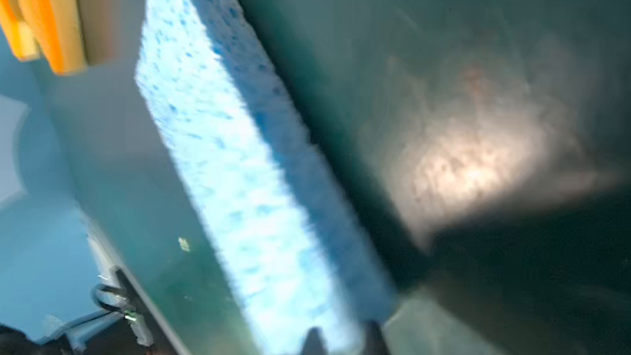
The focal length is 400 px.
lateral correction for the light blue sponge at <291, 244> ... Left 1.1 cm.
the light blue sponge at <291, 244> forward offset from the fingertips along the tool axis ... 1.8 cm.
